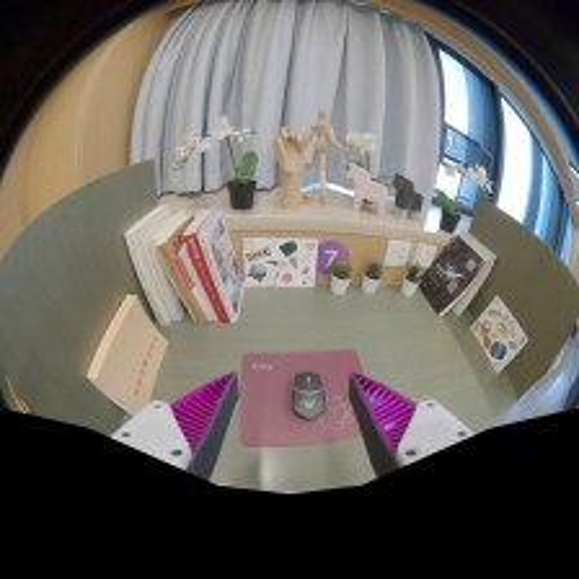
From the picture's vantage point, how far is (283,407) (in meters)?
0.393

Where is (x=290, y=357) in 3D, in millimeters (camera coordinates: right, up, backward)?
(2, -154, -488)

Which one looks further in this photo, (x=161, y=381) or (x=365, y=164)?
(x=365, y=164)

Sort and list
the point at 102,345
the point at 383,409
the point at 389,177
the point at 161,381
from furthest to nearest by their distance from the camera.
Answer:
the point at 389,177
the point at 161,381
the point at 102,345
the point at 383,409

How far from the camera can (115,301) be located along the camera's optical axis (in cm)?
35.2

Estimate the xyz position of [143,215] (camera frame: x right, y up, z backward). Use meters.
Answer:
(-0.357, 0.178, -0.445)

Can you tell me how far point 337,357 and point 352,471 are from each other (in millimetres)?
266

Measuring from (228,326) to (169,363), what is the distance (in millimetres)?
179

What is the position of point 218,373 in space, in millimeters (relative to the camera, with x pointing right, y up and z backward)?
(-153, -181, -443)

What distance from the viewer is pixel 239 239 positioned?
0.620m

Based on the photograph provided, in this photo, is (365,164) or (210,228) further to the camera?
(365,164)

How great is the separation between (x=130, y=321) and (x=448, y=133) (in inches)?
64.45

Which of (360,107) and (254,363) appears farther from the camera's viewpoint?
(360,107)

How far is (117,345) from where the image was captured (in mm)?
314

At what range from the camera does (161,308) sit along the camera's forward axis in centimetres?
51.1

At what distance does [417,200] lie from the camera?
64.9 cm

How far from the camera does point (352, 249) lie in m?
0.661

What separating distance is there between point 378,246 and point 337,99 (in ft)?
2.285

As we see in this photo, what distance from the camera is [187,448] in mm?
65

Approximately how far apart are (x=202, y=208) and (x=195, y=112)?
38.5 cm

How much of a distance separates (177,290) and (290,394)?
345 millimetres

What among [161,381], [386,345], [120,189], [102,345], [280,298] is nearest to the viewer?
[102,345]

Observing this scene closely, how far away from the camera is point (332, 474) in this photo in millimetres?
283
